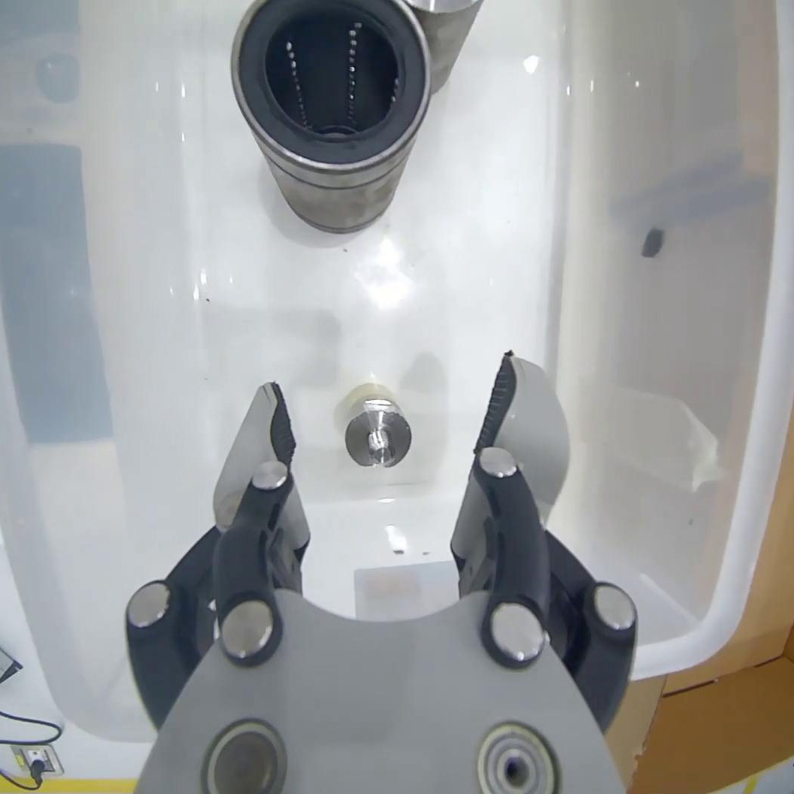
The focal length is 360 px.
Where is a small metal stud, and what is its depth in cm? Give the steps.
Pixel: (377, 437)
Edge pixels: (378, 393), (378, 466)
Size in the image = 466 − 393 = 73 px
Actual size ≈ 2.8 cm
Distance from the camera = focal length × actual size ÷ size in the image = 360 × 2.8 ÷ 73 = 13.8 cm
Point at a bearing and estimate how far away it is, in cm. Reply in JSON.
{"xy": [330, 113], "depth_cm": 13.3}
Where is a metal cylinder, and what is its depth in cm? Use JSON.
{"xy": [450, 28], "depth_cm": 11.4}
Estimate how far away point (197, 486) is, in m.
0.17
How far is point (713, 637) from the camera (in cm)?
10.6
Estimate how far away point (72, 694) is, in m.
0.08
